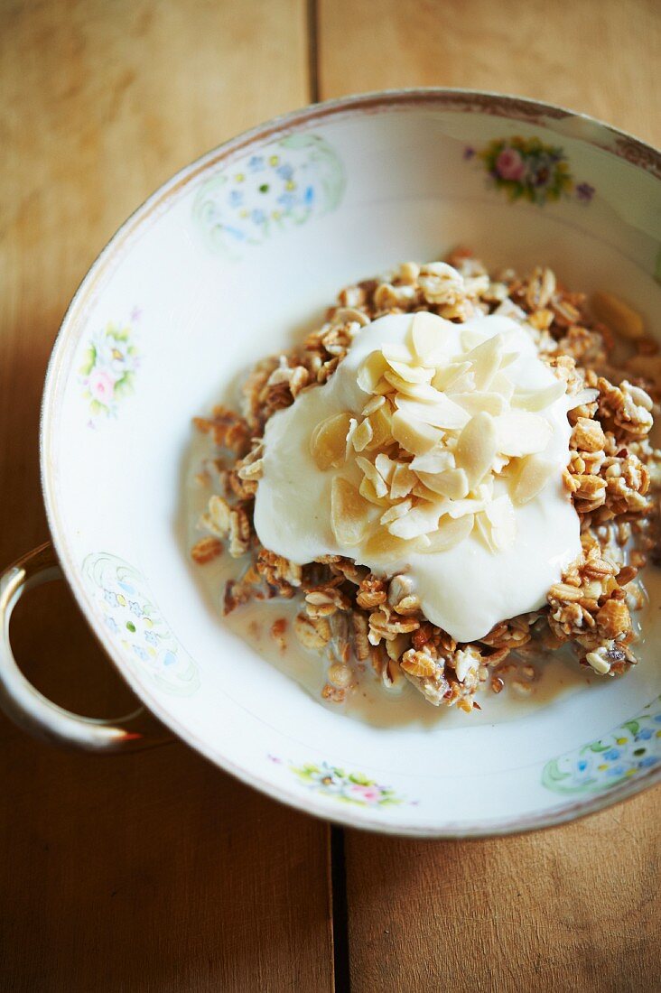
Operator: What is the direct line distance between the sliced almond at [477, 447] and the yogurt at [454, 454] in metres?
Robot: 0.005
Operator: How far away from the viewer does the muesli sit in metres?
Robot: 0.215
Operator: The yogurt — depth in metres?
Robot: 0.217
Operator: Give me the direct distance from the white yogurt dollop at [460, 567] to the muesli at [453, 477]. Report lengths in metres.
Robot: 0.018
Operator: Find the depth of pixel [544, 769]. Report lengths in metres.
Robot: 0.220
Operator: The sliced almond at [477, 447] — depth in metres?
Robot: 0.215
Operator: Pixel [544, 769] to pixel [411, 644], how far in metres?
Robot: 0.035
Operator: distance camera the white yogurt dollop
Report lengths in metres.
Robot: 0.221
